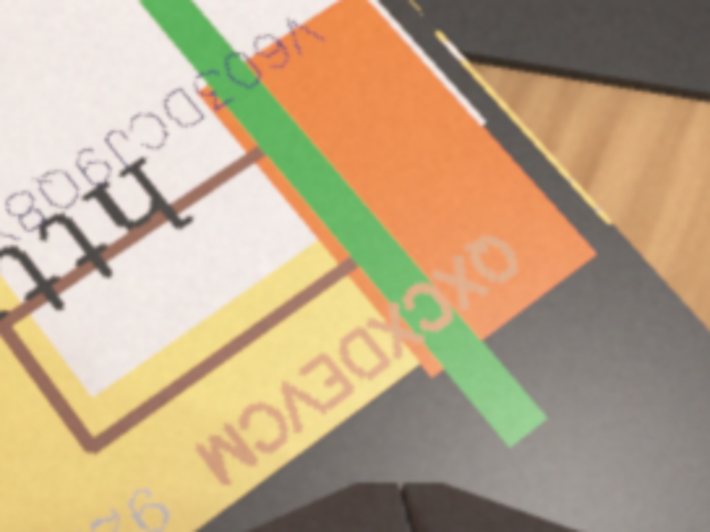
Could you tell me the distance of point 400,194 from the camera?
6.01 inches

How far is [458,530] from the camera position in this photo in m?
0.115

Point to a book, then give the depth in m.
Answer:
(1, 209), 0.148 m

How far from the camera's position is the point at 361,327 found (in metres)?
0.147

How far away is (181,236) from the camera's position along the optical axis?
0.488ft

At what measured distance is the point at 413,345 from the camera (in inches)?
5.76

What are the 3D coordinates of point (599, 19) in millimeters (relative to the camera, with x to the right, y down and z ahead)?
(32, -33, 187)

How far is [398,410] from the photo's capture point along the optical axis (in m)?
0.144

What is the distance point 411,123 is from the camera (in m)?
0.156

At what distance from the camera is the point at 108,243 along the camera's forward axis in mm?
148
